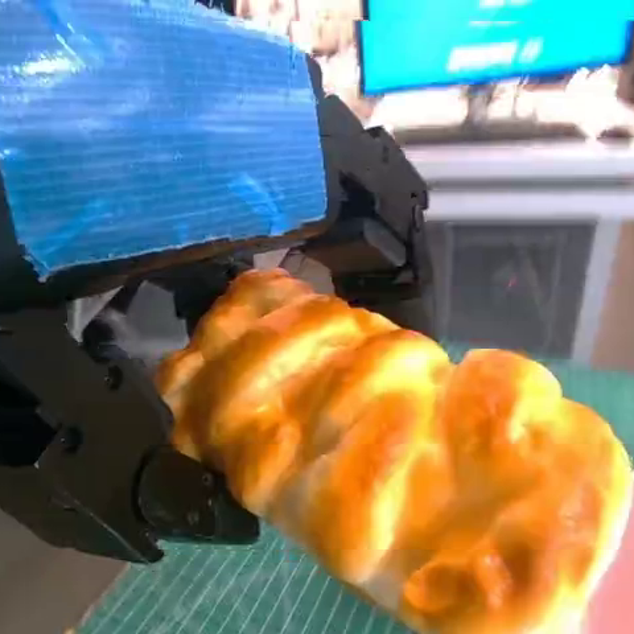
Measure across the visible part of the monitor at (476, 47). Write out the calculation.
True size ~ 57.4 cm
Opposite edges: (359, 47), (629, 47)
Size in the image = 629 - 359 = 270 px
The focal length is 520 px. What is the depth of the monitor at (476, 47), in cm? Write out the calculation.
Distance = focal length * true size / size in the image = 520 * 57.4 / 270 = 110.5 cm
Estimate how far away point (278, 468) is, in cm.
9.8
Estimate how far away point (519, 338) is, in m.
1.523
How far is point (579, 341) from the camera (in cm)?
147.3
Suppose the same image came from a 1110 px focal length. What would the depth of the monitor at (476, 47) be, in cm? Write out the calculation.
Distance = focal length * true size / size in the image = 1110 * 57.4 / 270 = 236.0 cm
